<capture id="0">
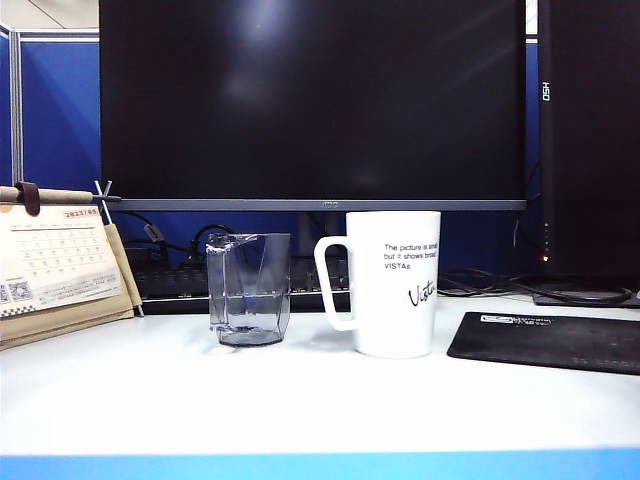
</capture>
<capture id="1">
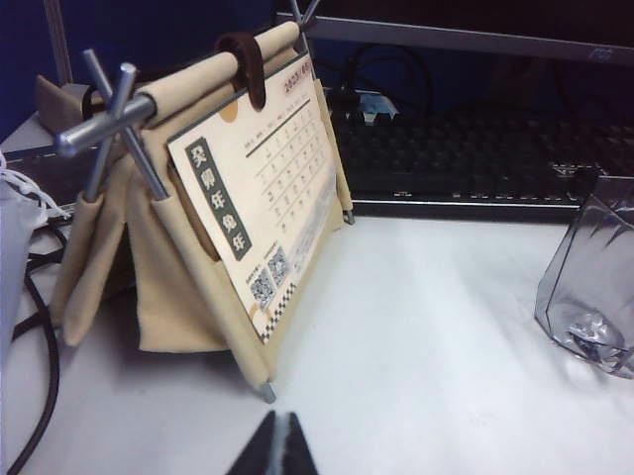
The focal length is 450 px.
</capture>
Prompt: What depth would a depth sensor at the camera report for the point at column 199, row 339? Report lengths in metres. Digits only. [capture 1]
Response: 0.218

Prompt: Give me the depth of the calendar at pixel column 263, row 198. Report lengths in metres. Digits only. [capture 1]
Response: 0.246

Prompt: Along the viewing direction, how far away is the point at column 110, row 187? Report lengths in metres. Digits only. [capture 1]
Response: 0.182

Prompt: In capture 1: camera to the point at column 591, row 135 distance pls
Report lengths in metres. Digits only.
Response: 0.492

